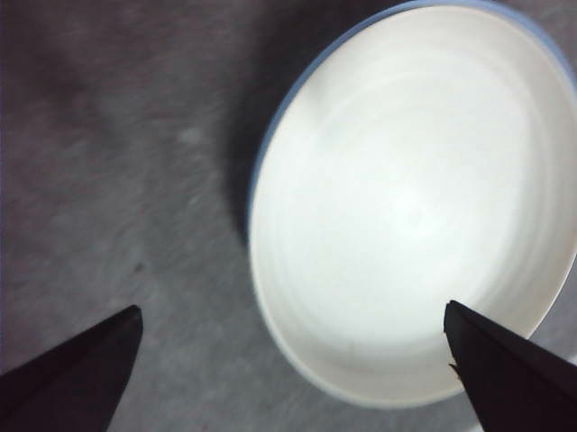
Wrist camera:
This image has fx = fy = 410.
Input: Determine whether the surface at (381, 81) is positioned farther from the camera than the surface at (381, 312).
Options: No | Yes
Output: No
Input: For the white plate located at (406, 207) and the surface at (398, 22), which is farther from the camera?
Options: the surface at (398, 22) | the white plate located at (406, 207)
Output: the white plate located at (406, 207)
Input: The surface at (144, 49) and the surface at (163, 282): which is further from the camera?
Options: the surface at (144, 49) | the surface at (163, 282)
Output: the surface at (163, 282)
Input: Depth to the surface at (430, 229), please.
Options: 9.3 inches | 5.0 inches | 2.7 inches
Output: 9.3 inches
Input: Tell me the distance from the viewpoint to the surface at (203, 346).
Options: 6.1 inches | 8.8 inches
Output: 8.8 inches
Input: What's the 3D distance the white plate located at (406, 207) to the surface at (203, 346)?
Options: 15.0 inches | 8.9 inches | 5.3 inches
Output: 5.3 inches
